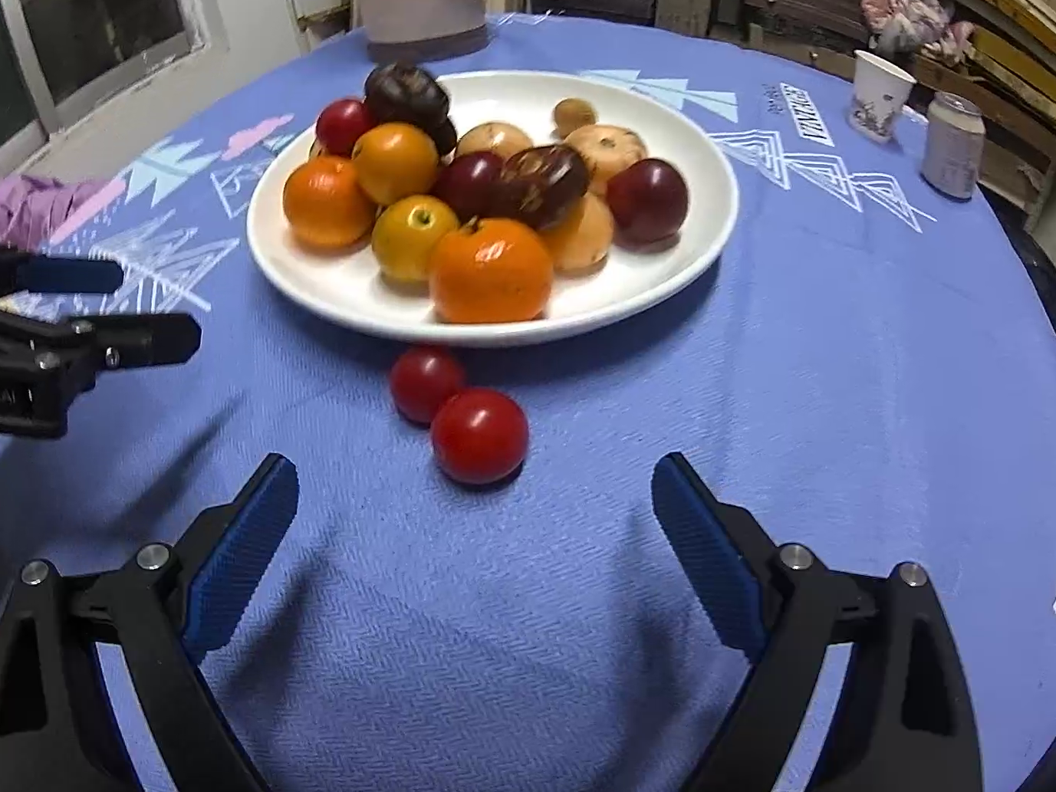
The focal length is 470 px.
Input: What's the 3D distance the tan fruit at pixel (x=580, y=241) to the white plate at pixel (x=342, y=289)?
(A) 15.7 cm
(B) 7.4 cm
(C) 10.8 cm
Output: (C) 10.8 cm
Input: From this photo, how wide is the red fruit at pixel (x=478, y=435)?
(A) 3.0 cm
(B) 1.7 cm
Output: (A) 3.0 cm
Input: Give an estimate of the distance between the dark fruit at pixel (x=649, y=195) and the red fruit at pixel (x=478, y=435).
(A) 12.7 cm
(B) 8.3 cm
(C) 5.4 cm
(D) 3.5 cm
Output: (A) 12.7 cm
